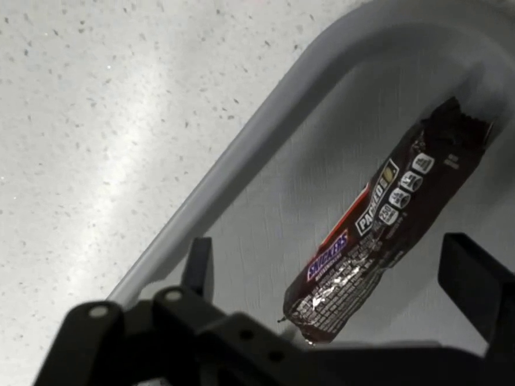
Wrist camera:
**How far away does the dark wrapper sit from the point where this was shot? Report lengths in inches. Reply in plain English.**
From the viewpoint of this photo, the dark wrapper is 6.8 inches away.

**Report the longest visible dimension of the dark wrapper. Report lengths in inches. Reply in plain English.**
The actual length of the dark wrapper is close to 5.1 inches.

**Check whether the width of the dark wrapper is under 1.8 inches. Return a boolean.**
True

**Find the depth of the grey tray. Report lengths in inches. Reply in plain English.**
The range from the camera to the grey tray is 7.1 inches.

